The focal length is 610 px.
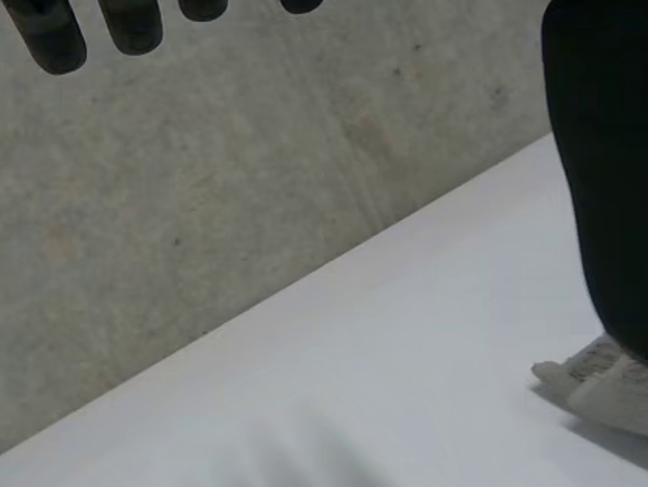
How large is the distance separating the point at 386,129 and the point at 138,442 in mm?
427

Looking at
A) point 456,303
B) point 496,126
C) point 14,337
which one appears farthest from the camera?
point 496,126

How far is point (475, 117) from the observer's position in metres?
0.736

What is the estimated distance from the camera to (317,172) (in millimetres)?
675

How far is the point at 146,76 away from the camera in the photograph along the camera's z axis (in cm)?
60.8

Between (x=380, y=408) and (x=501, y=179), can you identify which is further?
(x=501, y=179)

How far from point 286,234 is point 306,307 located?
128 millimetres

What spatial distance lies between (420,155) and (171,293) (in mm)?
324

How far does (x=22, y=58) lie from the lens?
0.570 meters

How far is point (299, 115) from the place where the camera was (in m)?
0.664

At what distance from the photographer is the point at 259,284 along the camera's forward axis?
663 millimetres

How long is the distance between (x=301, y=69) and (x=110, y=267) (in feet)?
0.951

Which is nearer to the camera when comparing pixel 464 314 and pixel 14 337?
pixel 464 314

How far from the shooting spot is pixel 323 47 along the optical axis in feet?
2.185

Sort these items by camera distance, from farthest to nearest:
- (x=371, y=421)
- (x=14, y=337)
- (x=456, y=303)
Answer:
1. (x=14, y=337)
2. (x=456, y=303)
3. (x=371, y=421)

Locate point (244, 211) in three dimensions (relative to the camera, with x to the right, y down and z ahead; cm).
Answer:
(-8.5, -3.4, 65.2)

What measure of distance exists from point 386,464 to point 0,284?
451mm

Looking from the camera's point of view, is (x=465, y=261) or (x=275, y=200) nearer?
(x=465, y=261)

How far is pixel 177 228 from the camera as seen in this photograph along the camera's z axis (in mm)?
630

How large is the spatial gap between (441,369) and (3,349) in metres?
0.447

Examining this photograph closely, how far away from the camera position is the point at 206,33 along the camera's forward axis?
624mm

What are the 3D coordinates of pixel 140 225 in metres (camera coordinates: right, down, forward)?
(-0.186, -0.018, 0.617)

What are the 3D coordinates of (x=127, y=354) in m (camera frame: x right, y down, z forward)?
(-0.201, 0.114, 0.624)
